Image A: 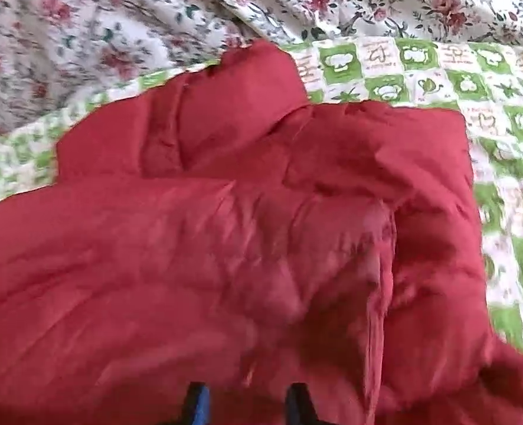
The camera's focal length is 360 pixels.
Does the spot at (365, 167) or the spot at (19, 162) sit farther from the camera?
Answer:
The spot at (19, 162).
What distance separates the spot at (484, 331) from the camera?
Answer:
Roughly 136 millimeters.
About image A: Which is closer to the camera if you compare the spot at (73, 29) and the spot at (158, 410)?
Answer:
The spot at (158, 410).
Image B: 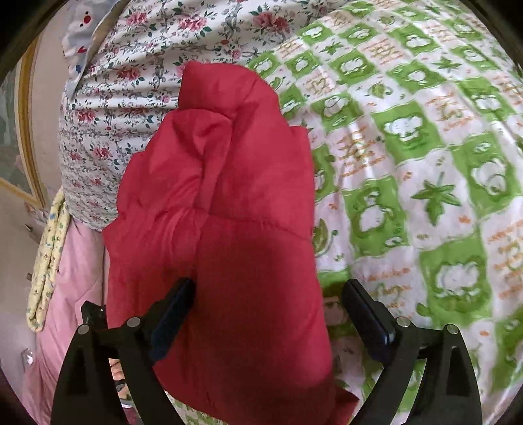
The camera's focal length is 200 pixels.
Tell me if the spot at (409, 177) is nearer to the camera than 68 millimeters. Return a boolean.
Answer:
False
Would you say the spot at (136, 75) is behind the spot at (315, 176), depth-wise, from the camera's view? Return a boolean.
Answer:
True
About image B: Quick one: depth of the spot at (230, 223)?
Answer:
Roughly 109 millimeters.
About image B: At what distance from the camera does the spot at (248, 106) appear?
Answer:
Roughly 126 millimeters.
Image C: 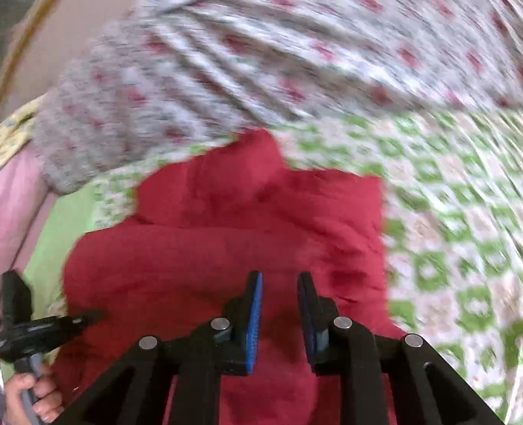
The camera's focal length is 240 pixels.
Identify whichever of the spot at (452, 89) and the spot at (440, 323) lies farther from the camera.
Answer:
The spot at (452, 89).
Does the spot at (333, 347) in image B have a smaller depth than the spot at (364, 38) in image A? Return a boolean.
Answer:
True
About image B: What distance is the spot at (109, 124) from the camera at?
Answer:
Roughly 280 millimeters.
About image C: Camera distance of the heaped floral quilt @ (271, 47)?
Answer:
Roughly 303 millimeters.
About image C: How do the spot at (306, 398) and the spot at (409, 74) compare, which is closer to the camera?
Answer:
The spot at (306, 398).
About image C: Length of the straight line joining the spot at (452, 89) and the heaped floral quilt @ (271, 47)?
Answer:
Roughly 301 millimeters.
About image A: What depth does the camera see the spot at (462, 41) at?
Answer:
Roughly 338 millimeters.
